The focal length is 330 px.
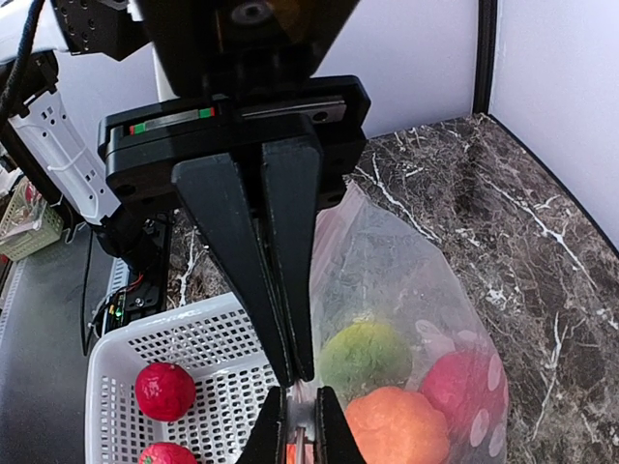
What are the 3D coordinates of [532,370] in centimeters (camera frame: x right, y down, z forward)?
(27.8, 16.6, 30.6)

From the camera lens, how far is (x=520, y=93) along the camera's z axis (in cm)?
52.8

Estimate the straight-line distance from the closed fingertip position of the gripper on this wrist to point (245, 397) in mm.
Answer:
311

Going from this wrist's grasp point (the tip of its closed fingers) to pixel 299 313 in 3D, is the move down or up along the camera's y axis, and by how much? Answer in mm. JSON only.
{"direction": "up", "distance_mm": 27}

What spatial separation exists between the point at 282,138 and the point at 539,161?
24.93 inches

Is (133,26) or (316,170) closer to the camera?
(316,170)

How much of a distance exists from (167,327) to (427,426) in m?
0.281

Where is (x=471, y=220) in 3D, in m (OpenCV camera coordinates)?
(0.264, -0.018, 0.465)

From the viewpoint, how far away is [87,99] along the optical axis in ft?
1.689

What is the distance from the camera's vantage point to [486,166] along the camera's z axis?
1.742ft

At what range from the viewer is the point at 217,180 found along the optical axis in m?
0.096

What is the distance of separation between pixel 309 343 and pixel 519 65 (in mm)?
691

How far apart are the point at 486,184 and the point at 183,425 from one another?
58.7cm

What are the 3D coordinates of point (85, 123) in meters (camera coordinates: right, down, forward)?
(-0.433, -0.221, 0.546)

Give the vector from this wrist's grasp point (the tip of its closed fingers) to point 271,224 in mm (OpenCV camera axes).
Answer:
(-9, -54, 5)

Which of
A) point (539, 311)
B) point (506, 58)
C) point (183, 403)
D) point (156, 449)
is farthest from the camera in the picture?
point (506, 58)

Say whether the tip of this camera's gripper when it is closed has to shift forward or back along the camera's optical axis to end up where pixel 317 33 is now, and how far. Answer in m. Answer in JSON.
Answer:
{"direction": "back", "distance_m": 0.034}

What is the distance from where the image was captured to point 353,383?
0.722 feet

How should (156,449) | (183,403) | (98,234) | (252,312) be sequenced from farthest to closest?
(98,234) → (183,403) → (156,449) → (252,312)

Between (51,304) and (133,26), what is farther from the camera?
(51,304)

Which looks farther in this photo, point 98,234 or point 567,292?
point 98,234

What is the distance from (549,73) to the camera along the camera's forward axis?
42.8 centimetres

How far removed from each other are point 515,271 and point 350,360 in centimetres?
31.2

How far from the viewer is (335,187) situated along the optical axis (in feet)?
0.488

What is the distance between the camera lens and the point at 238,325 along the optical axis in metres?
0.353

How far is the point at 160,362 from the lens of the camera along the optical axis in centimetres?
34.0

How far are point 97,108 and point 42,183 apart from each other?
223 millimetres
